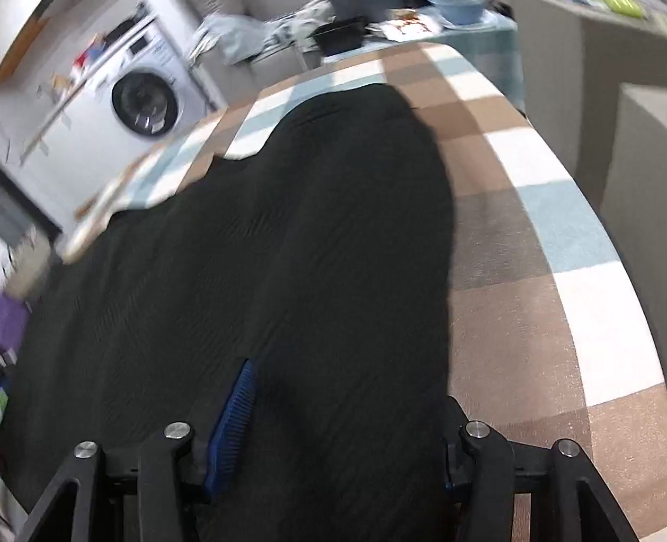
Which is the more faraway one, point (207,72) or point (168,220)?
Point (207,72).

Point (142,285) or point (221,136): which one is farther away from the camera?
Point (221,136).

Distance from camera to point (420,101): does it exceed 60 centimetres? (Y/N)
N.

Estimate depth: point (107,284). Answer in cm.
Approx. 25.9 centimetres.

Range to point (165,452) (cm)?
Approx. 6.4 centimetres.

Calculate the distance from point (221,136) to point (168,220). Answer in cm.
Approx. 20.6 centimetres.

